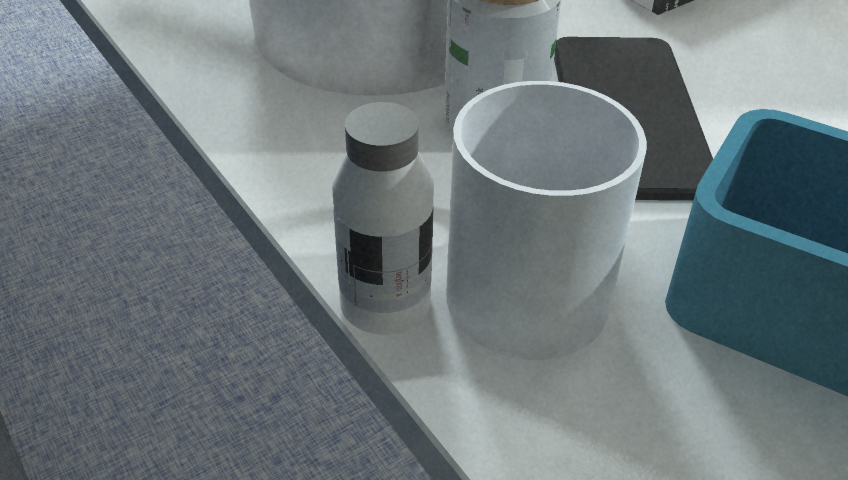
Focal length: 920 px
Let me check the distance from the mug at (538, 240) to the bottle at (383, 221). Report lengths in millimeters. No need to be exact. -> 64
Let me check the distance from the spot at pixel (387, 346) to the spot at pixel (482, 46). Report lengths in millimeters. No need to be exact. -> 171
Let me check the distance from the spot at pixel (702, 55) to the spot at pixel (179, 422). Report lengths in millimeters. No need to be exact. -> 1016
Let me check the distance from the spot at pixel (801, 242) to the spot at pixel (244, 338). Report lengths in millimeters. No need to be exact. -> 1212
In this picture, how far from the camera is the mug at (538, 240), in millimeters? No need to be exact. -> 368
